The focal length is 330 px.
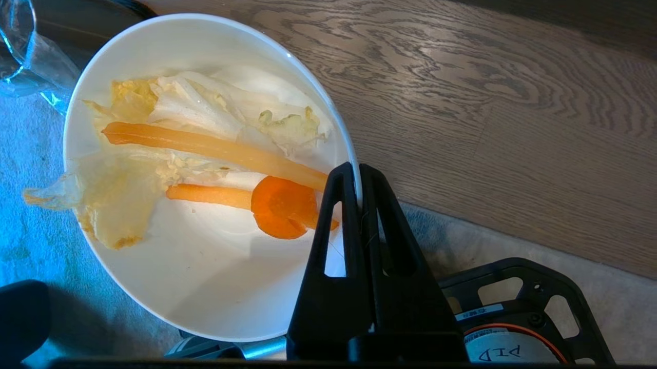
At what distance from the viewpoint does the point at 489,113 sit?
2.217 ft

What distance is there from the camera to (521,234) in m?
0.720

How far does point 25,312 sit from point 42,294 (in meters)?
0.058

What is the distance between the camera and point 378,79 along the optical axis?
0.702 metres

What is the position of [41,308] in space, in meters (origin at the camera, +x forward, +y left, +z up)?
(1.003, 0.882, -0.380)

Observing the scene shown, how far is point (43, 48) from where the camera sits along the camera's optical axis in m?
0.505

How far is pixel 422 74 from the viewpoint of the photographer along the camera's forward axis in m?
0.683

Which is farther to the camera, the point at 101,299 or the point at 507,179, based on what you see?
the point at 101,299

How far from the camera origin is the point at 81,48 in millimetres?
567

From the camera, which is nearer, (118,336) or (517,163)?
(517,163)

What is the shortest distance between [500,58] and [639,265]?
532 millimetres

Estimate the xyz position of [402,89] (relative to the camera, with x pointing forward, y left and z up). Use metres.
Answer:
(0.697, -0.157, 0.202)

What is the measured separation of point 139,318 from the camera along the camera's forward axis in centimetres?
97.5

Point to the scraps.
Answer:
(206, 154)

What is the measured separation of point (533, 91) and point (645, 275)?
0.466 meters

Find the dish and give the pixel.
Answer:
(206, 265)

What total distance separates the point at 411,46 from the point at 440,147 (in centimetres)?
22.0

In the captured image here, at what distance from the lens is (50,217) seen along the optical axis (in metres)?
0.948
